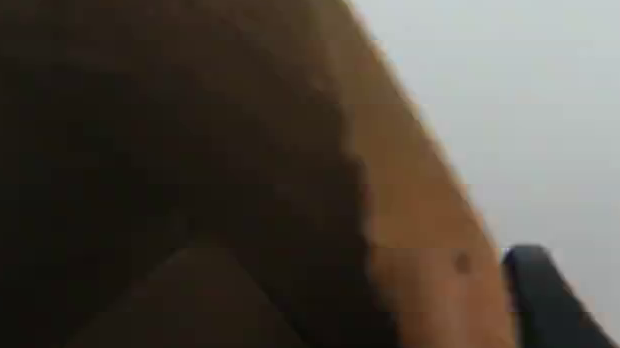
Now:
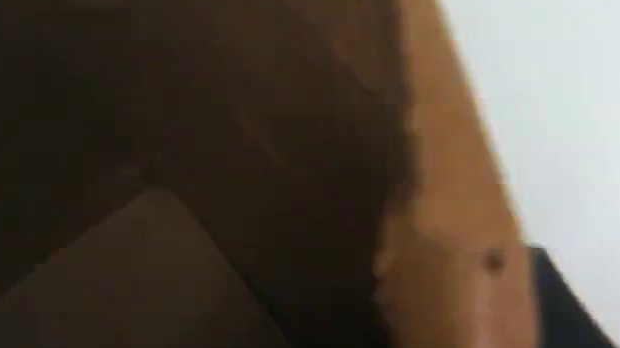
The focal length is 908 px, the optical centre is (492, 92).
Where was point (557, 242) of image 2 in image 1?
out of view
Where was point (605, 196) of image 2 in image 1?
out of view
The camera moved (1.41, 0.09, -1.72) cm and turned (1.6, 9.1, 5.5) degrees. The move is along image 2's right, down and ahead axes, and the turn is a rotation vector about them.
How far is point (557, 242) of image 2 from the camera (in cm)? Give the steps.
Same point in image 1: out of view, so can't triangulate
Depth by eye ~ 33.8 cm
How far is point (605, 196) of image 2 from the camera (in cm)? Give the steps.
Same point in image 1: out of view, so can't triangulate
Depth by eye ~ 34.6 cm
